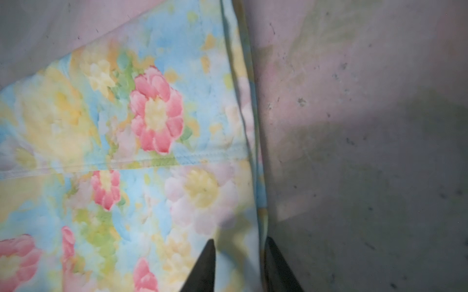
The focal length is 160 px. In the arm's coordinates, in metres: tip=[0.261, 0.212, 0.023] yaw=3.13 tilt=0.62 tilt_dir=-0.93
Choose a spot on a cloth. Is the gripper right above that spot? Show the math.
Cloth: pixel (132, 170)
Where the gripper would land: (235, 246)
Offset right in the picture ≈ -0.076 m
Offset up in the picture ≈ 0.038 m
Picture right, in the arm's axes = (cos(yaw), sin(yaw)) = (cos(3.13), sin(3.13)) = (-1.000, 0.012)
Picture up, in the arm's axes = (-sin(yaw), cos(yaw)) = (-0.012, -1.000)
Move = offset right · picture right + offset up · picture up = -0.076 · (-1.000, 0.012) + 0.038 · (-0.012, -1.000) = (0.076, -0.039) m
Goal = tip + move = (0.261, 0.212) + (0.076, -0.039) = (0.337, 0.173) m
Length of the move = √(0.076² + (-0.039)²) = 0.085 m
Lined up (within 0.02 m)? 0.085 ≥ 0.02, so no
